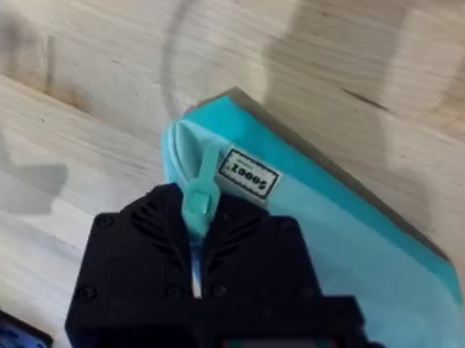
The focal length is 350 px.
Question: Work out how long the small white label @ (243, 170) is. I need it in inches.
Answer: 1.2

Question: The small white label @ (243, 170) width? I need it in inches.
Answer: 0.7

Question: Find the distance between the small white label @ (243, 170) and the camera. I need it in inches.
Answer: 7.9

